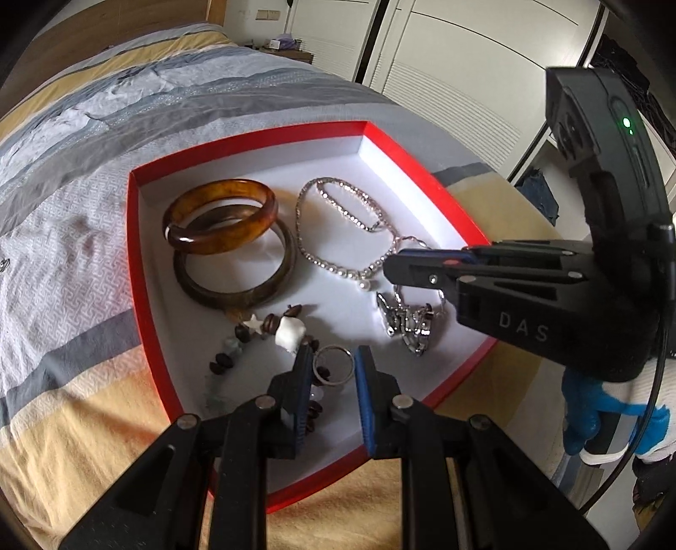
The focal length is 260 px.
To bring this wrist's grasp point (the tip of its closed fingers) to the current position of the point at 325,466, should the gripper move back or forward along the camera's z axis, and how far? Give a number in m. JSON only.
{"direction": "back", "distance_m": 0.029}

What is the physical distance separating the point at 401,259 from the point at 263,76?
1.643 ft

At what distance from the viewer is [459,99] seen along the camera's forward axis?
2.496 ft

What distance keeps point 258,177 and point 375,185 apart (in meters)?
0.100

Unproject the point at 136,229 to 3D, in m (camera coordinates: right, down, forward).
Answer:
(-0.112, -0.031, 0.113)

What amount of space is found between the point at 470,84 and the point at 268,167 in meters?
1.027

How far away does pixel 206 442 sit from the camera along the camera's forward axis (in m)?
0.061

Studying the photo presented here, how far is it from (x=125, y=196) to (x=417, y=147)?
0.320 meters

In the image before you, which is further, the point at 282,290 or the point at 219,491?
the point at 282,290

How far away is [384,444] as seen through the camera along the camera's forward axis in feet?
0.210

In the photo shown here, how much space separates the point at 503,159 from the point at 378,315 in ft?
3.301

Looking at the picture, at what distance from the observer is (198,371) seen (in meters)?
0.111

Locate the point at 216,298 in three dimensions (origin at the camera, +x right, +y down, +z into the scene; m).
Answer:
(-0.062, 0.007, 0.127)

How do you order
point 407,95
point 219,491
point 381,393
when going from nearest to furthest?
1. point 219,491
2. point 381,393
3. point 407,95

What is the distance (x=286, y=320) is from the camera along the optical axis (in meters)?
0.129

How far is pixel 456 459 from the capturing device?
6.1 cm

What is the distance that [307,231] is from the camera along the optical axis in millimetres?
172

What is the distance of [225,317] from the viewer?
12.9 centimetres

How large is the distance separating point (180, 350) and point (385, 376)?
100 millimetres

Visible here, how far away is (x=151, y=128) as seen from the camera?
204 mm

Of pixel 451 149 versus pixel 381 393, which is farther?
pixel 451 149

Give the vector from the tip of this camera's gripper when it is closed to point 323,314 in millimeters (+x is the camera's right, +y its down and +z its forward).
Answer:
(-6, -18, 13)

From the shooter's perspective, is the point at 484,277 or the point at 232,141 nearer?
the point at 484,277

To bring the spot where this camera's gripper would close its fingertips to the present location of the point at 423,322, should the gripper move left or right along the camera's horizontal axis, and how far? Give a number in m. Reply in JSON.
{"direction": "right", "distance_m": 0.053}

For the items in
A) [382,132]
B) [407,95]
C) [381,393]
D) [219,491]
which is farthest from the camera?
[407,95]

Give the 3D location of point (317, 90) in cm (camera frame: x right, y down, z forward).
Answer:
(-2.8, -32.7, 34.7)

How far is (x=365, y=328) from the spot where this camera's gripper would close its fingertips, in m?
0.025
